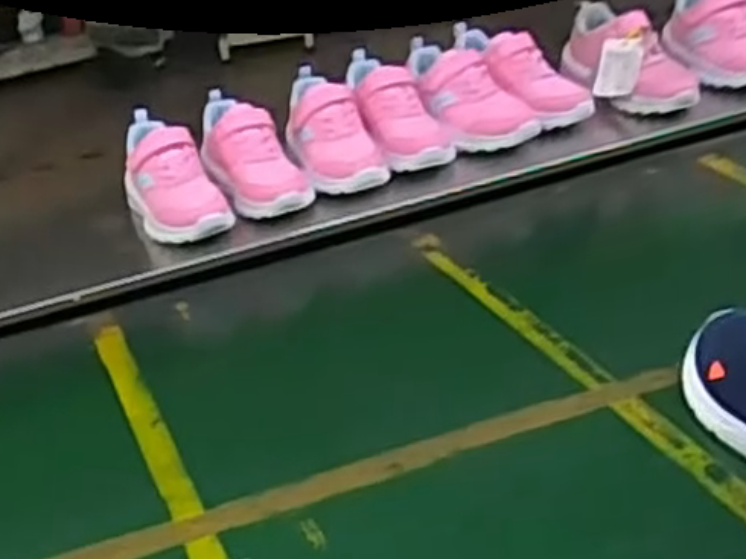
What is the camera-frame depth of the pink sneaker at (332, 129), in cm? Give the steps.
Edge pixels: (303, 65), (365, 191)
True span across the view: about 16.3 cm
Span in pixels = sqrt((365 - 303)^2 + (191 - 65)^2) = 140 px
Focal length: about 1030 px
Depth = focal length * true span / span in pixels = 1030 * 16.3 / 140 = 119.9 cm
